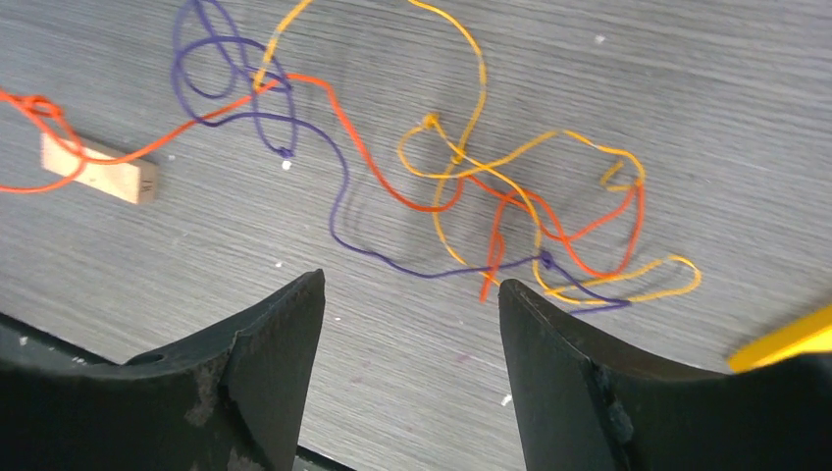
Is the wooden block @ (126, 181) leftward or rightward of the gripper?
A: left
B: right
A
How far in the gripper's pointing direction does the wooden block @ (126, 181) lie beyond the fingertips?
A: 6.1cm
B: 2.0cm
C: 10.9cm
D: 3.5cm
C
